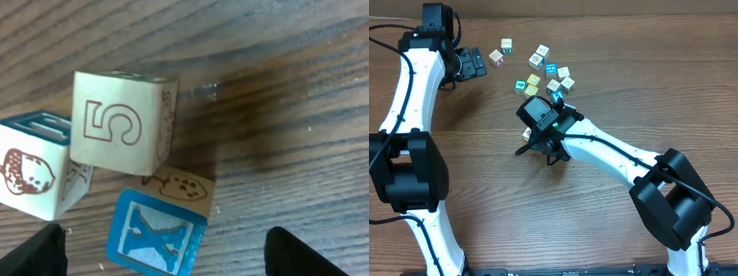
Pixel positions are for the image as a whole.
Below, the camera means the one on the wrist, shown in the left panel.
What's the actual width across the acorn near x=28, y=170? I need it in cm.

1.9 cm

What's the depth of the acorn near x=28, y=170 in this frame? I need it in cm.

11.0 cm

